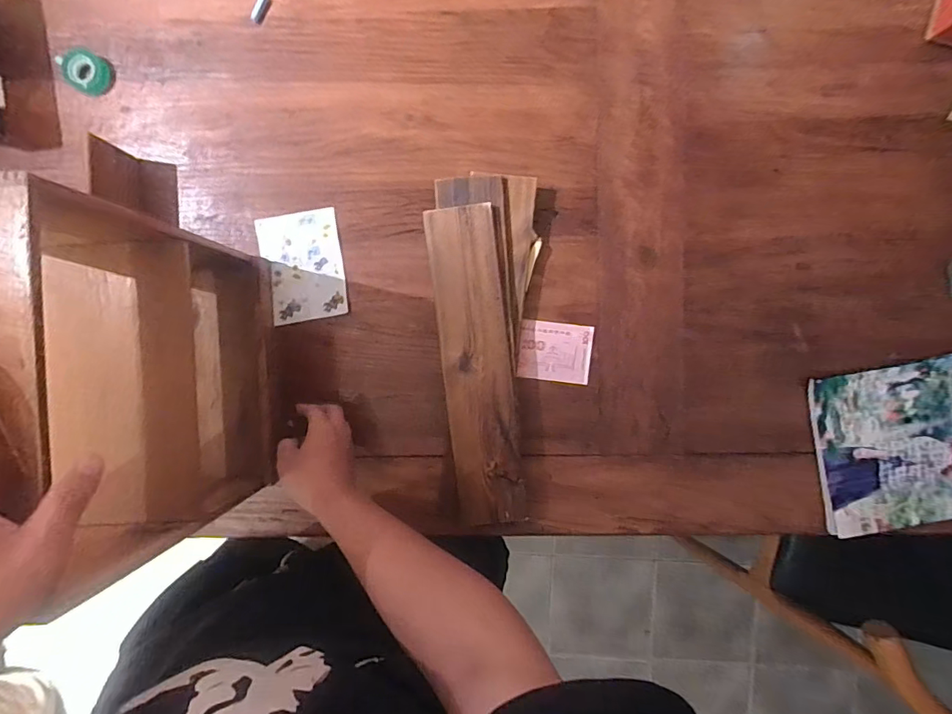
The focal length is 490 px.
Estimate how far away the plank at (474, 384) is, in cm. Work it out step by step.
Edges: (457, 206), (496, 524)
Physical size ≈ 39.8 cm
Apparent size = sqrt((496 - 457)^2 + (524 - 206)^2) = 320 px
Depth = focal length * physical size / apparent size = 490 * 39.8 / 320 = 60.9 cm
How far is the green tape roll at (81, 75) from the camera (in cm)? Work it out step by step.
Edges: (55, 57), (113, 85)
Physical size ≈ 8.4 cm
Apparent size = sqrt((113 - 55)^2 + (85 - 57)^2) = 64 px
Depth = focal length * physical size / apparent size = 490 * 8.4 / 64 = 64.3 cm
